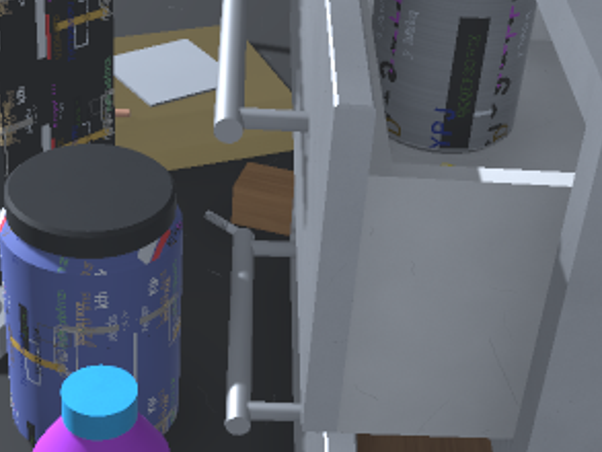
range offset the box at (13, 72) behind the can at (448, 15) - 104 mm
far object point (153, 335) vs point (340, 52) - point (153, 335)
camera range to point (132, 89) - 926 mm
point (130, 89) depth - 928 mm
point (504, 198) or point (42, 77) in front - point (504, 198)
